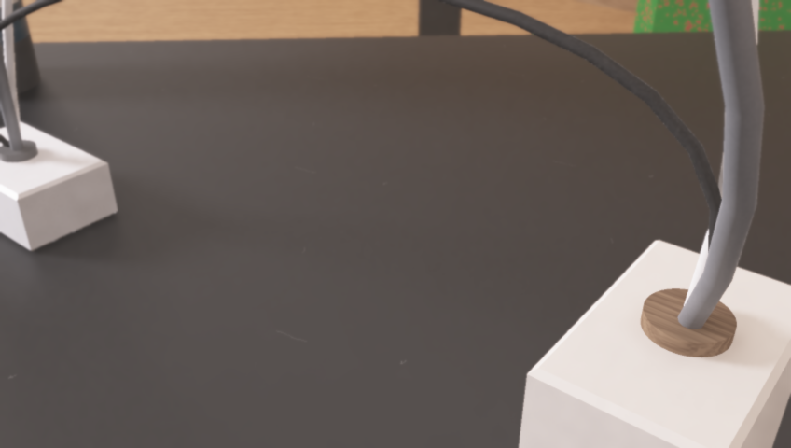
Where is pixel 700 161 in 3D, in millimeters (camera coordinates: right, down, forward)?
(78, -16, 202)

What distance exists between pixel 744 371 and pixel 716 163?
0.355 meters

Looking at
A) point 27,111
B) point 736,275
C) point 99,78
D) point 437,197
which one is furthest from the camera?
point 99,78

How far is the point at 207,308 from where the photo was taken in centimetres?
39.3

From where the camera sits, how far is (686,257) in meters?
0.257

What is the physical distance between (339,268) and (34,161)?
0.189 meters

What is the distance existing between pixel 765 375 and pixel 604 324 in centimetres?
4.3

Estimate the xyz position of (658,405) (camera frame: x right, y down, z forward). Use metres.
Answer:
(0.066, 0.045, 0.198)

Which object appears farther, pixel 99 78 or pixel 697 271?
pixel 99 78

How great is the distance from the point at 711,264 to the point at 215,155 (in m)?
0.409

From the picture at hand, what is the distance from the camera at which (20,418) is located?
328mm

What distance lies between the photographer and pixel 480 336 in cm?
37.5

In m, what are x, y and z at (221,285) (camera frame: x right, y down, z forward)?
(-0.090, 0.032, 0.411)

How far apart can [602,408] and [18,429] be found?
24.3 centimetres

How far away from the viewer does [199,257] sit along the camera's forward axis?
0.433m

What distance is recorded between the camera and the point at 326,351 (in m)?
0.365

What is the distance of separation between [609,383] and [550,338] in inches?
6.68

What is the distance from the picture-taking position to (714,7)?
0.138m

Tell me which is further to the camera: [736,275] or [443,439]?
[443,439]

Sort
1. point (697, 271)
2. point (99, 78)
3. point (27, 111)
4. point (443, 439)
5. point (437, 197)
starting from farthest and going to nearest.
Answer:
point (99, 78) > point (27, 111) > point (437, 197) > point (443, 439) > point (697, 271)

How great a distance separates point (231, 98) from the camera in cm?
63.1

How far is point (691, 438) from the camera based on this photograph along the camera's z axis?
0.620 ft

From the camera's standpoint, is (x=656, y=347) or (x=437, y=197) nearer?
(x=656, y=347)
